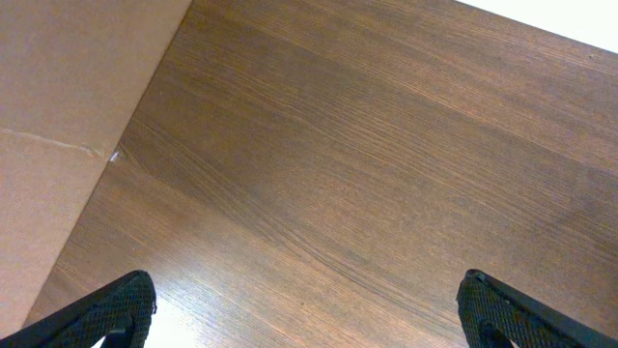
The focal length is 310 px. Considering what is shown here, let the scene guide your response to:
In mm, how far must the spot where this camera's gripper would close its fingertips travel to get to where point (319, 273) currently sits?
348

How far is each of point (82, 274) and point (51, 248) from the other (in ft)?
0.22

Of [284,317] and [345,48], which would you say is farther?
[345,48]

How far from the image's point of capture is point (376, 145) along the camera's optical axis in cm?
43.8

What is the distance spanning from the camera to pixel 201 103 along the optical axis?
1.613 feet

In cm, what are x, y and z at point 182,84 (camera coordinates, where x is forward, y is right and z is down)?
(50.2, -20.4, -14.5)

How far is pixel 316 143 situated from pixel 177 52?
0.28 m

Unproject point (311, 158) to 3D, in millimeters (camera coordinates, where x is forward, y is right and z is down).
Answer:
(451, 2, -24)

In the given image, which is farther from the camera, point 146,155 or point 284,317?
point 146,155

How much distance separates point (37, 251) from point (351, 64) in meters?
0.57

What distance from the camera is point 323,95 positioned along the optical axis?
1.508 feet

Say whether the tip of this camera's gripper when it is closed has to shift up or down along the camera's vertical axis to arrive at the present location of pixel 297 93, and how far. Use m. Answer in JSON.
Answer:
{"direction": "up", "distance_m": 0.155}

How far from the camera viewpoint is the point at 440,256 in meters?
0.41

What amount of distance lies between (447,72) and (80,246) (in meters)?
0.62

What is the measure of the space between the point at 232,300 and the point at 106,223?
0.24 meters

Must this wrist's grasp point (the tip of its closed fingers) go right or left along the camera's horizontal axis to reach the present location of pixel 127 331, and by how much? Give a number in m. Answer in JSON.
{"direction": "left", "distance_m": 0.048}

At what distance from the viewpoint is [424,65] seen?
1.446ft

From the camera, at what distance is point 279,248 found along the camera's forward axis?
0.44m

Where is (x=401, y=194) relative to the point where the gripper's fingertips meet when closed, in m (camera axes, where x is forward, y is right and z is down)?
(0.328, 0.124, -0.007)

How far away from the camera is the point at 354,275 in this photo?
0.42 meters

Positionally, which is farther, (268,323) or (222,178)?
(222,178)

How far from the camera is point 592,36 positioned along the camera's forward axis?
40.4 cm

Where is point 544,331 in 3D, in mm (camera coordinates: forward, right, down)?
(62, 47, 31)

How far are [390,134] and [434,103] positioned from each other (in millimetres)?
73

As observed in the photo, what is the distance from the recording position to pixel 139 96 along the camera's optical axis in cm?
51.1
